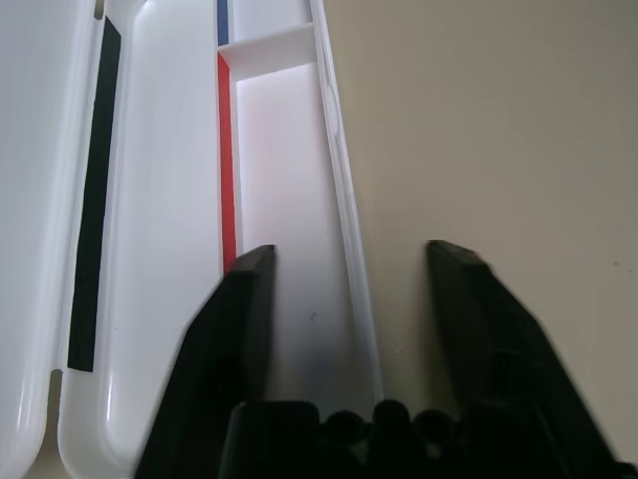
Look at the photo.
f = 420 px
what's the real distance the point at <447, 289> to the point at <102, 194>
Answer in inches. approx. 4.6 in
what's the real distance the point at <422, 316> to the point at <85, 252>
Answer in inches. approx. 4.2 in
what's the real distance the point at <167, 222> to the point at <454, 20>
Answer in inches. approx. 5.1 in
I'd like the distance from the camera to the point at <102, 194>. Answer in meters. approx. 0.141 m
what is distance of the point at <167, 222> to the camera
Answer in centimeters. approx. 13.6 cm
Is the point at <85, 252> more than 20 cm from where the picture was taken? no
